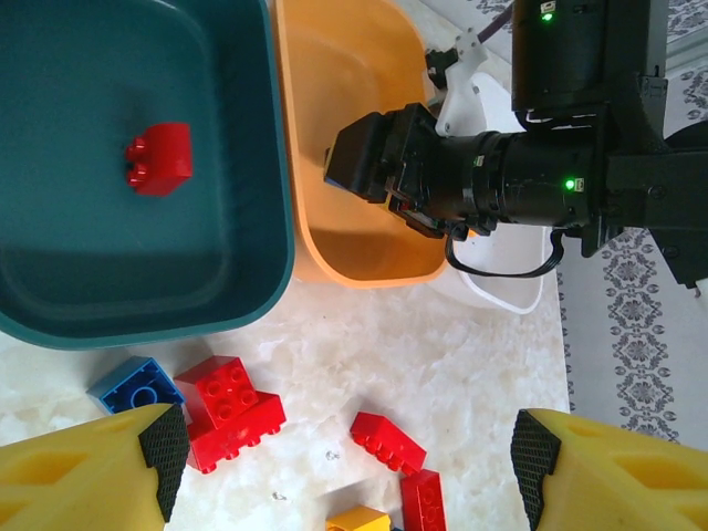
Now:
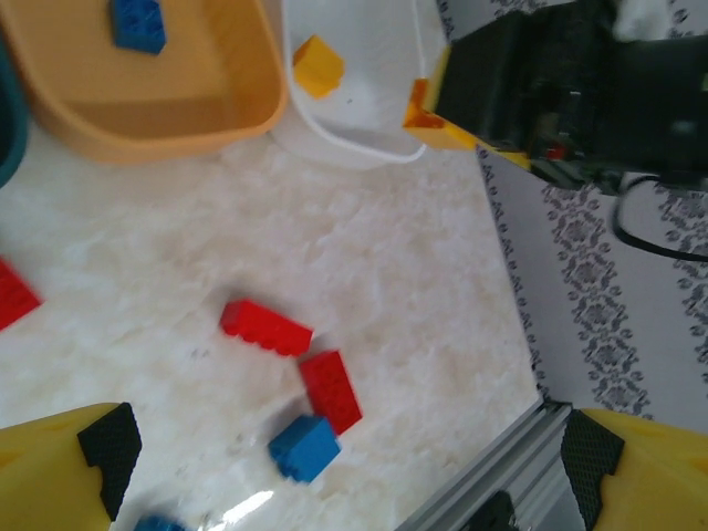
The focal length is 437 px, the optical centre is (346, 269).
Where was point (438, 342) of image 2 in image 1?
[508, 476]
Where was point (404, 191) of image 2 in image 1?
[501, 328]
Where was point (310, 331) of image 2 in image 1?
[424, 453]
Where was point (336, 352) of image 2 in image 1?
[437, 475]
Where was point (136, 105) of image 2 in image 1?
[329, 231]
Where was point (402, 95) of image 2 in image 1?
[520, 248]
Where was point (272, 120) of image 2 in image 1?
[439, 269]
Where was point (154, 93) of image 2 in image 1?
[342, 222]
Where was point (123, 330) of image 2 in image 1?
[283, 423]
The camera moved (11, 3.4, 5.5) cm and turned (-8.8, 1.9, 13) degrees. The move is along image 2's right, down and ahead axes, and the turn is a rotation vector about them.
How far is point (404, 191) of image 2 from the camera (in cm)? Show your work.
Same point in image 1: (501, 328)
Lens distortion: small
Without the rotation = (501, 328) rotated by (8.8, -1.9, -13) degrees = (486, 227)
Parallax in x = 486 - 404 = 82 px
Pixels from centre = 486 - 346 = 140 px
Depth = (focal length * move right - pixels from centre * move ahead) / parallax = (437 * 11 - 140 * 5.5) / 82 = (4807 - 770) / 82 = 4037 / 82 = 49.2 cm
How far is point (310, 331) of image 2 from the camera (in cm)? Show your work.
Same point in image 1: (424, 453)
Lens distortion: small
Without the rotation = (424, 453) rotated by (8.8, -1.9, -13) degrees = (436, 359)
Parallax in x = 436 - 310 = 126 px
Pixels from centre = 436 - 346 = 90 px
Depth = (focal length * move right - pixels from centre * move ahead) / parallax = (437 * 11 - 90 * 5.5) / 126 = (4807 - 495) / 126 = 4312 / 126 = 34.2 cm
